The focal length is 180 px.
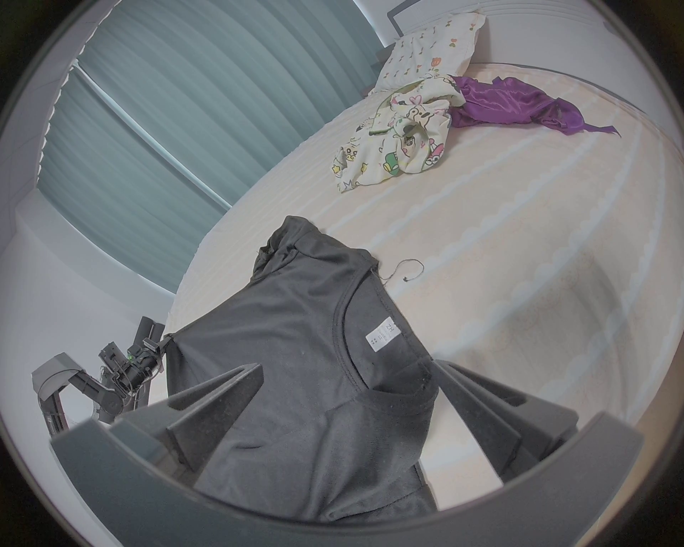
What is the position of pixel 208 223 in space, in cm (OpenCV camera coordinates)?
(-125.7, -47.2, 148.3)

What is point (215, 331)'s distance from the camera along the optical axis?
0.346 meters

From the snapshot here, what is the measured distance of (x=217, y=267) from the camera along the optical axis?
58.6cm

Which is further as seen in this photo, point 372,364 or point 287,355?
point 287,355

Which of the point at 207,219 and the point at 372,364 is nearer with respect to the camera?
the point at 372,364

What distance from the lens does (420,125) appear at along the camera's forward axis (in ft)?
0.676

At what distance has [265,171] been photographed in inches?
52.20

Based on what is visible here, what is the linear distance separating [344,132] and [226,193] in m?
1.253

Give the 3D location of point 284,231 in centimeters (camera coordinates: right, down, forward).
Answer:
(-11.3, -8.3, 35.2)

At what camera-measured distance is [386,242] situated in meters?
0.225

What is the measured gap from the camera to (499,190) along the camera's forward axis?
0.167 m

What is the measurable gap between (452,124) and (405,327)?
15.79 inches

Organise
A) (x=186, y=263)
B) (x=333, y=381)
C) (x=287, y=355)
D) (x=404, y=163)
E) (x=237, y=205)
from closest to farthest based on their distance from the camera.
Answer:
(x=333, y=381)
(x=287, y=355)
(x=404, y=163)
(x=237, y=205)
(x=186, y=263)

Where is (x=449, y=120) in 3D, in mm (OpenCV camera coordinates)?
(160, -227, 200)

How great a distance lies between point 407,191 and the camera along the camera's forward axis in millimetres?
251

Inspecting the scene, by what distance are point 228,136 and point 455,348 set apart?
170.0 cm

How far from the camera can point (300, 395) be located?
17.6 cm

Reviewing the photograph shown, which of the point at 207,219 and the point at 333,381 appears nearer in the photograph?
the point at 333,381

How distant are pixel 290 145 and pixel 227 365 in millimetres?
1523

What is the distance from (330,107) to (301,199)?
1.241 m

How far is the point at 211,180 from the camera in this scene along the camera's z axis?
48.38 inches

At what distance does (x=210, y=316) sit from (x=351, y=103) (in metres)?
1.628

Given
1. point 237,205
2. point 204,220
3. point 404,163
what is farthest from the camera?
point 204,220
